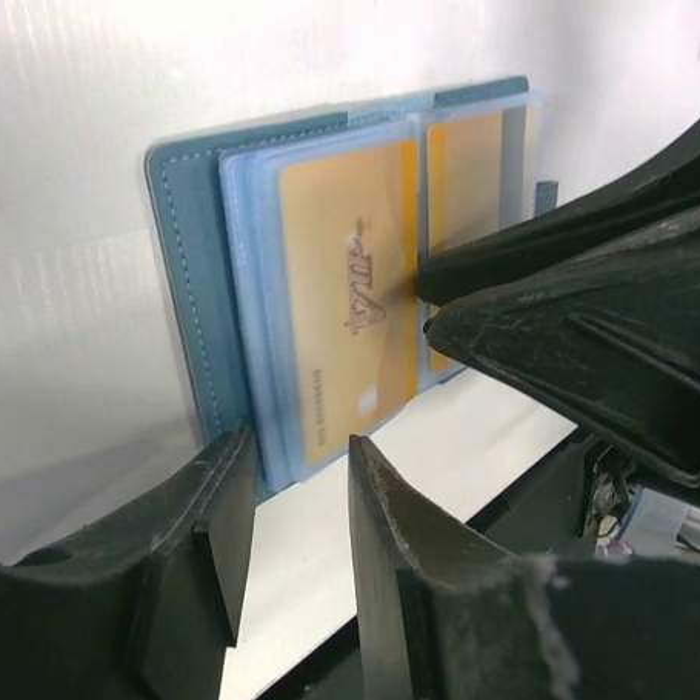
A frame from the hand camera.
Prompt: Need to know how long the tan card seen at (348,203) is before moving on. Report lengths in cm. Leave out the unit.
Response: 8

